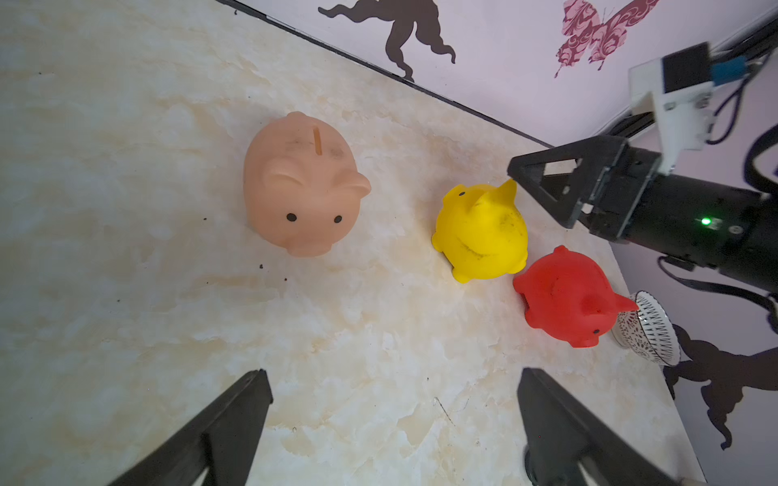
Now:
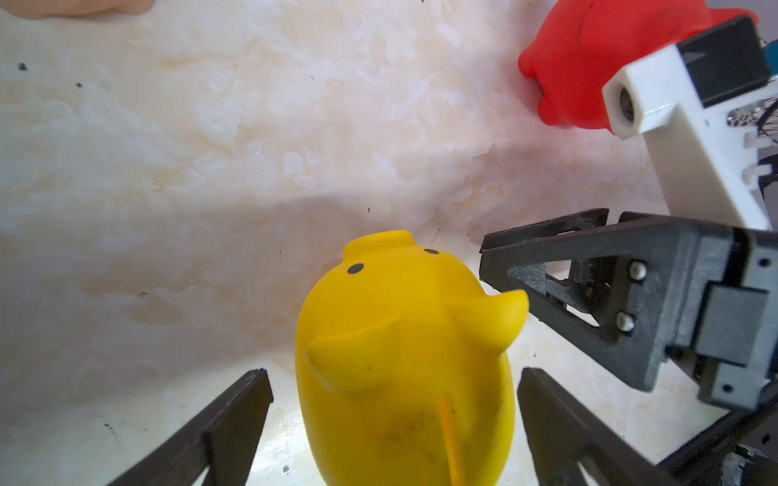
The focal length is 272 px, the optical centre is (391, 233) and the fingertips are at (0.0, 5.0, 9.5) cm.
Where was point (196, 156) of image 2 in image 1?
[337, 330]
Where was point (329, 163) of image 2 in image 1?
[407, 343]
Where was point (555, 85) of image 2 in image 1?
[537, 308]
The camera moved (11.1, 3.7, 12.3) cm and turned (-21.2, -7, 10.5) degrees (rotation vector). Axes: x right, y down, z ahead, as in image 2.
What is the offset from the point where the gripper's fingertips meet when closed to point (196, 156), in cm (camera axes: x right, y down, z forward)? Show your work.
Match in image 1: (337, 330)
Lens distortion: small
Without the rotation = (337, 330) rotated by (21.2, 7, -10.5) degrees = (382, 230)
Disparity in x = 382 − 196 = 186 px
Pixels from centre = 382 − 391 = -9 px
Depth = (focal length × move right − pixels from centre × move ahead) / disparity = (272 × 11.1 − (-9) × 12.3) / 186 = (3019.2 − (-110.7)) / 186 = 3129.9 / 186 = 16.8 cm
Right of the camera ≈ -12.1 cm
Down from the camera ≈ -4.5 cm
From the fingertips = (right, down, depth) − fingertips = (-12.1, -4.5, 16.8) − (0.0, 5.0, 9.5) = (-12.1, -9.5, 7.3) cm
Between the fingers? no
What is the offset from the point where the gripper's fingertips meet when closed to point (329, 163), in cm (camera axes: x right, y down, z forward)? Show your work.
Match in image 1: (407, 343)
Lens distortion: small
Without the rotation = (407, 343) rotated by (21.2, 7, -10.5) degrees = (448, 231)
Disparity in x = 448 − 329 = 119 px
Pixels from centre = 448 − 391 = 57 px
Depth = (focal length × move right − pixels from centre × move ahead) / disparity = (272 × 11.1 − 57 × 12.3) / 119 = (3019.2 − 701.1) / 119 = 2318.1 / 119 = 19.5 cm
Right of the camera ≈ -4.4 cm
Down from the camera ≈ -4.7 cm
From the fingertips = (right, down, depth) − fingertips = (-4.4, -4.7, 19.5) − (0.0, 5.0, 9.5) = (-4.4, -9.7, 10.0) cm
Between the fingers? no
